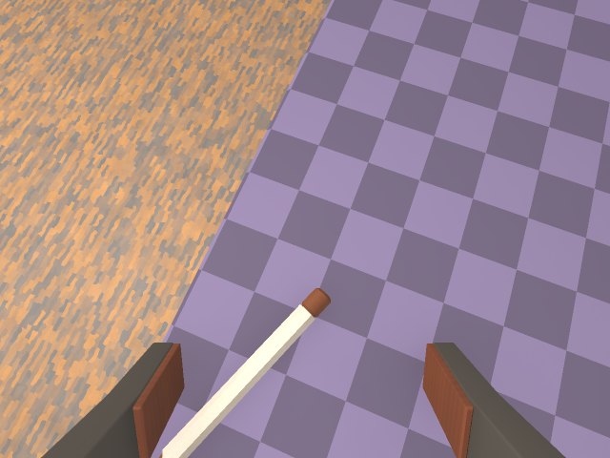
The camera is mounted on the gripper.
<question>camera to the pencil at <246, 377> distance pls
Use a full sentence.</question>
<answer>The pencil at <246, 377> sits 4.8 in from the camera.</answer>
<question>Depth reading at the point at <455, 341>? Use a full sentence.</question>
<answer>Along the camera's viewing axis, the point at <455, 341> is 5.1 in out.</answer>
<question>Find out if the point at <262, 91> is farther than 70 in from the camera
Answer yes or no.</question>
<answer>No</answer>
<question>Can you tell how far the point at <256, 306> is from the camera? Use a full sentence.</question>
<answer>The photo places the point at <256, 306> at a depth of 5.3 in.</answer>
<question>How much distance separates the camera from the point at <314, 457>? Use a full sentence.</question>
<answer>Seen from the camera, the point at <314, 457> lies at a depth of 4.7 in.</answer>
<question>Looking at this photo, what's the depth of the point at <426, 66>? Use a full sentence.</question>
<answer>As far as I can tell, the point at <426, 66> is 6.6 in from the camera.</answer>
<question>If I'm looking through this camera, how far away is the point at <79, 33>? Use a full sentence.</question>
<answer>The range from the camera to the point at <79, 33> is 43.9 in.</answer>
